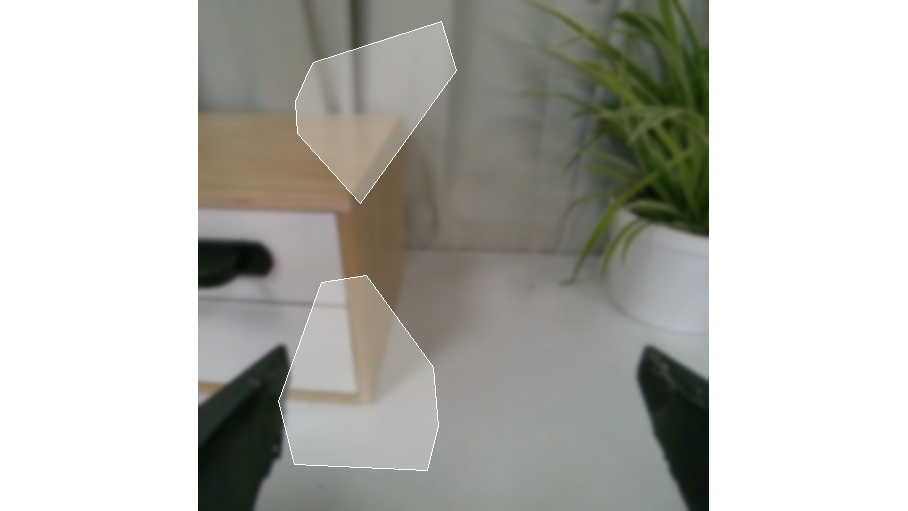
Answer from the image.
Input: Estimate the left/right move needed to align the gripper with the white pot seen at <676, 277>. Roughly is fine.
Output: 26cm right
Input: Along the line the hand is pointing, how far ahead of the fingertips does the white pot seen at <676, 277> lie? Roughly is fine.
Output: 30cm
